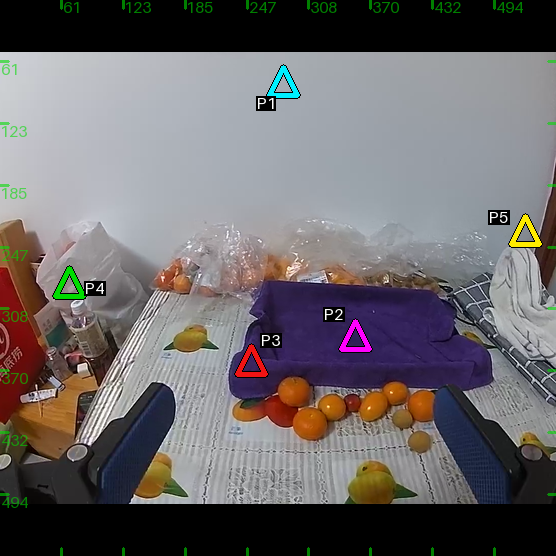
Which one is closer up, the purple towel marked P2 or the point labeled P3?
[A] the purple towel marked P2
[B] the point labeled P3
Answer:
B
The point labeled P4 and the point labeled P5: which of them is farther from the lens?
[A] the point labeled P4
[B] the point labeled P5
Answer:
B
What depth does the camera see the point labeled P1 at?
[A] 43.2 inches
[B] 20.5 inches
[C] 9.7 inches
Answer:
B
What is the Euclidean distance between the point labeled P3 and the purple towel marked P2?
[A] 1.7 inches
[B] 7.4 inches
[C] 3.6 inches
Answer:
B
